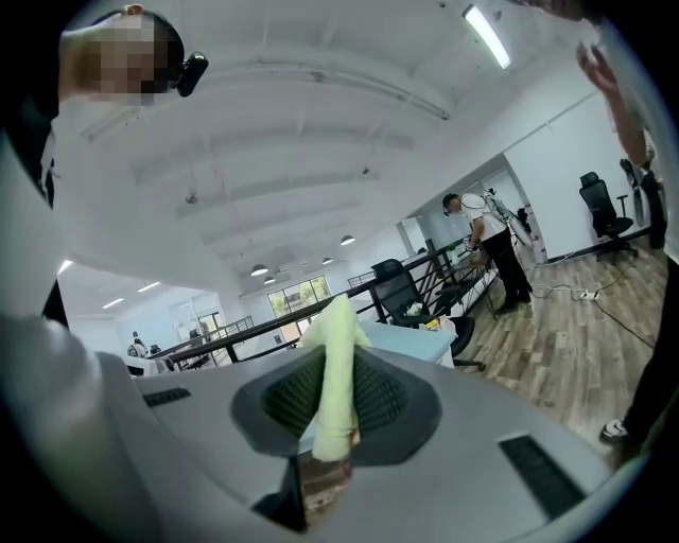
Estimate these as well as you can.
Question: So how far away from us is the point at (321, 239) in this picture? (Unit: m)
Answer: 7.24 meters

Question: i need the depth for the point at (277, 128)
(Unit: m)
Answer: 2.07 meters

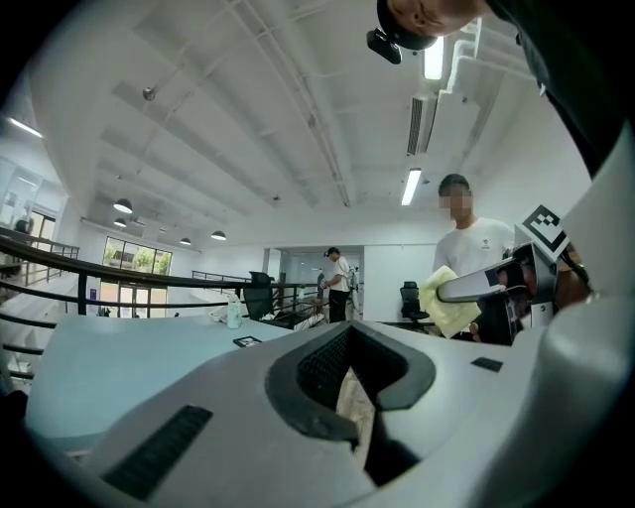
Question: So how far away from us is the point at (284, 234) in this picture? (Unit: m)
Answer: 5.39 meters

Question: i need the depth for the point at (347, 128)
(Unit: m)
Answer: 2.17 meters

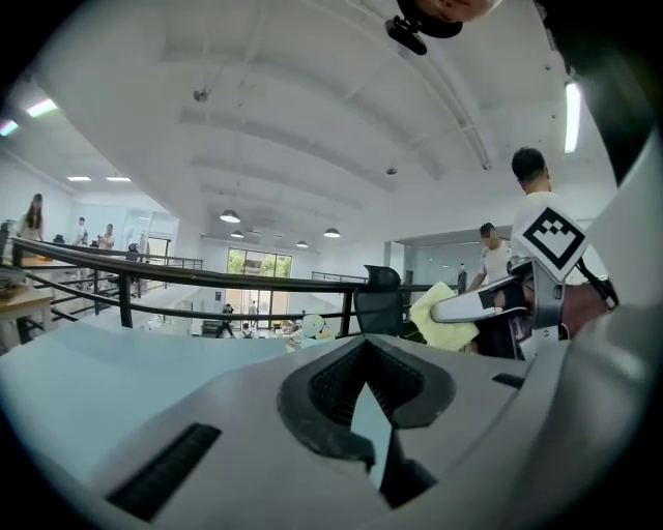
Question: So how far away from us is the point at (252, 147) in this picture? (Unit: m)
Answer: 2.94 meters

Question: i need the depth for the point at (382, 236)
(Unit: m)
Answer: 4.95 meters

